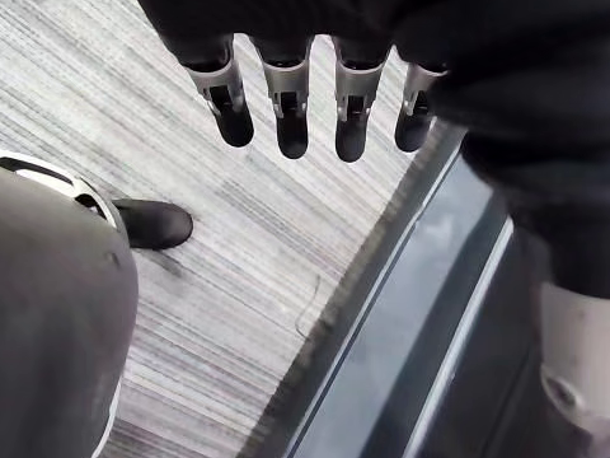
(1) What's the distance to the surface at x=428, y=47 from the camera position? Measure in metres.
Solution: 0.064
(2) depth of the surface at x=87, y=62
Measure in metres.
Solution: 0.550
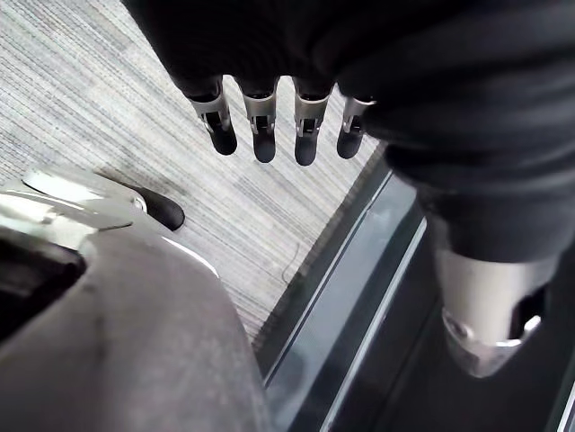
(3) What's the distance to the surface at x=300, y=393 from the camera position? Measure in metres.
Solution: 0.560
(4) depth of the surface at x=348, y=172
Measure in metres.
Solution: 0.764
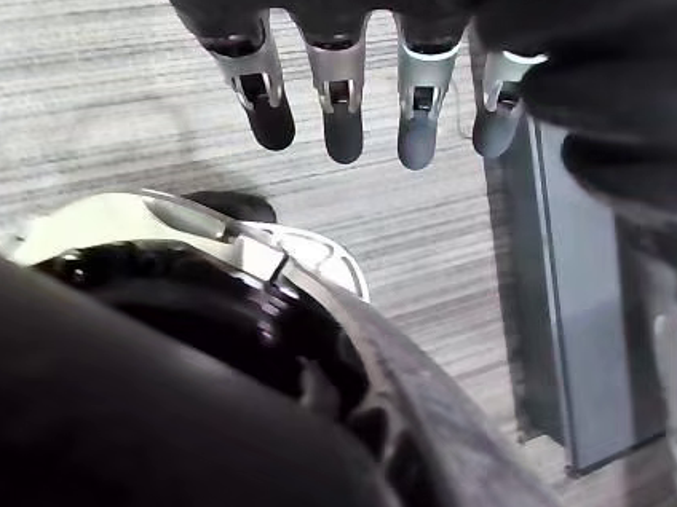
(5) What's the distance to the surface at x=505, y=113 from the camera position? Measure in metres.
Solution: 0.140
(6) depth of the surface at x=21, y=410
Measure in metres.
Solution: 0.049
